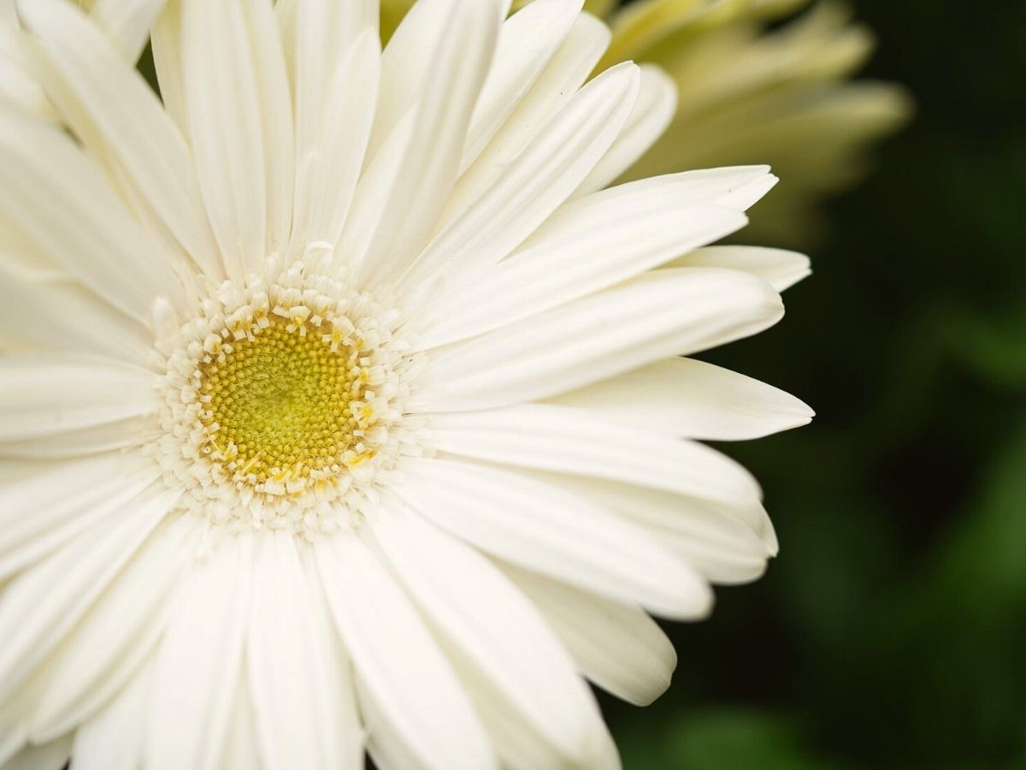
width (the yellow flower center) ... 1.4cm
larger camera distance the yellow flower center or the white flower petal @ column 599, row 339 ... the yellow flower center
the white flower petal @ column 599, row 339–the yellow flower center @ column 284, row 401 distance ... 3.6cm
